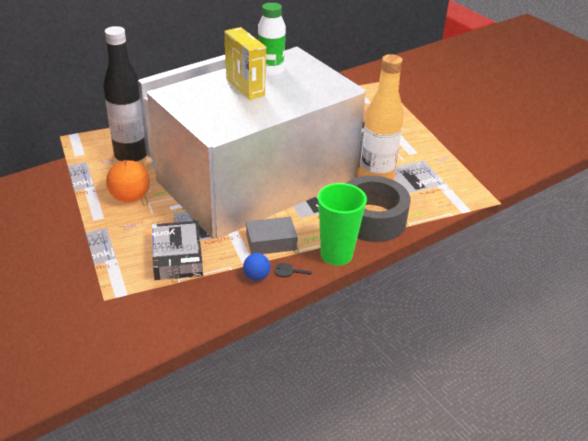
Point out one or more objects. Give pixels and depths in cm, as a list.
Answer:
- box (245, 62): 105.8 cm
- block (271, 235): 106.5 cm

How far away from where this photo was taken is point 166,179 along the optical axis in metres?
1.16

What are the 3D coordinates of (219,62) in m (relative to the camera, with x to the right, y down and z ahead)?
(-0.128, -0.271, 1.216)

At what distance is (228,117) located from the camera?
1050mm

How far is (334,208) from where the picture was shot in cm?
105.4

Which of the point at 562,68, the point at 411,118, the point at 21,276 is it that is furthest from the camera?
the point at 562,68

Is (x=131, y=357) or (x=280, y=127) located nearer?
(x=131, y=357)

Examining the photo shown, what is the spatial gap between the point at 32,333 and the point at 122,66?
1.483ft

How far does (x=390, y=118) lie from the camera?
3.648ft

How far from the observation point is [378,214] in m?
1.08

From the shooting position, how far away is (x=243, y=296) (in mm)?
1003

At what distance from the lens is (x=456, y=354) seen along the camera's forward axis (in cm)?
211.2

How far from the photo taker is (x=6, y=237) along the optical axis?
1.08 m

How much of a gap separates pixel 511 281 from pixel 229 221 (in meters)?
1.52

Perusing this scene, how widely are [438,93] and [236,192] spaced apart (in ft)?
1.98

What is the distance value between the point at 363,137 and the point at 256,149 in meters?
0.21

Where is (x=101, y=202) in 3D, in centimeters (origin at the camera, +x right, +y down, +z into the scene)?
(-31.2, -2.9, 115.4)

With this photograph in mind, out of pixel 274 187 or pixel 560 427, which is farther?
pixel 560 427
